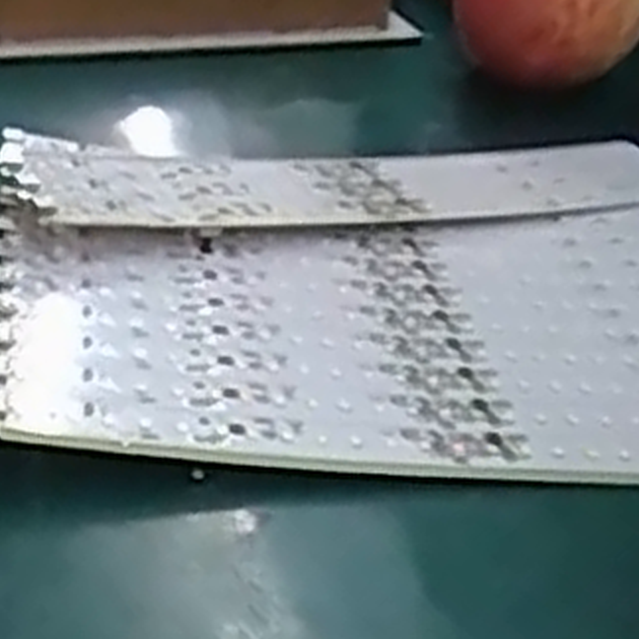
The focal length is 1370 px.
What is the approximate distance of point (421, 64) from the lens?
2.243 ft

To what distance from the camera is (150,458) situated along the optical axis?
0.363m

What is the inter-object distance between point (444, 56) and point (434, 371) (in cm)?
30.4

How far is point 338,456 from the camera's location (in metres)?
0.381

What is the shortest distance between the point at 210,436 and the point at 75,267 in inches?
3.57

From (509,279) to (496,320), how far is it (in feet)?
0.124

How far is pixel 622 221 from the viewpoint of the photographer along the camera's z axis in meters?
0.540

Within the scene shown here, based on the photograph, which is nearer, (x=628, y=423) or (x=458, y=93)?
(x=628, y=423)

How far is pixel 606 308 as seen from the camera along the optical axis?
47.7 cm

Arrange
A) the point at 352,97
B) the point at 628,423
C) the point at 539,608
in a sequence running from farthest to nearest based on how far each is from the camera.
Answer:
the point at 352,97 → the point at 628,423 → the point at 539,608

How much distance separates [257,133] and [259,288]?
0.510 feet

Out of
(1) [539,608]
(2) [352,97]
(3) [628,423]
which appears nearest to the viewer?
(1) [539,608]

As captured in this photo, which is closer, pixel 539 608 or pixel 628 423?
pixel 539 608

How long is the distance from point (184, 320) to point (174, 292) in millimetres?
17

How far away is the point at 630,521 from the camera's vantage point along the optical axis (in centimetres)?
38.1

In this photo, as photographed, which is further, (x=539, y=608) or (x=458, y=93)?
(x=458, y=93)

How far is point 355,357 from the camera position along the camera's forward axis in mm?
422

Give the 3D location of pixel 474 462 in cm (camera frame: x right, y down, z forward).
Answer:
(4.4, 4.1, 38.8)

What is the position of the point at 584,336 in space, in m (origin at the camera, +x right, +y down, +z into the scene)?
(0.089, 0.006, 0.464)

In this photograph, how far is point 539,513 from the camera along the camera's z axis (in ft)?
1.242

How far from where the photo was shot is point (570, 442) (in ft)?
1.316

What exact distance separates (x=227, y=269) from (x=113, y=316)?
0.172ft

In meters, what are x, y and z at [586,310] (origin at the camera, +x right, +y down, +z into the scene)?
(0.092, -0.003, 0.477)
